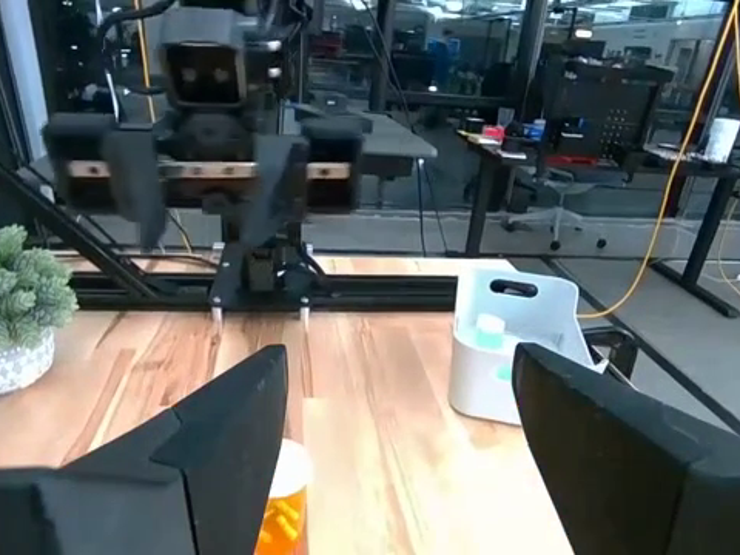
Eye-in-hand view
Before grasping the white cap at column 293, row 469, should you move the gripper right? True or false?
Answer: false
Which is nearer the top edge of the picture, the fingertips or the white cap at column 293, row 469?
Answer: the fingertips
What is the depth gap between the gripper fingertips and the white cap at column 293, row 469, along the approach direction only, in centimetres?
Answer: approx. 16.3 centimetres
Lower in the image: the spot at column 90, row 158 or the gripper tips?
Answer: the gripper tips
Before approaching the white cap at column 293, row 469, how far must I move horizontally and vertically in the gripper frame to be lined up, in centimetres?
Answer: left: 5.5 centimetres and down: 17.3 centimetres
